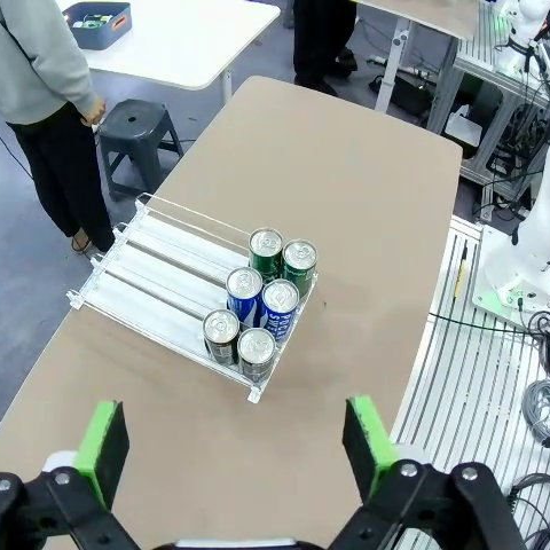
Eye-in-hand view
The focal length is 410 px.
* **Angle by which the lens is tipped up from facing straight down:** 29°
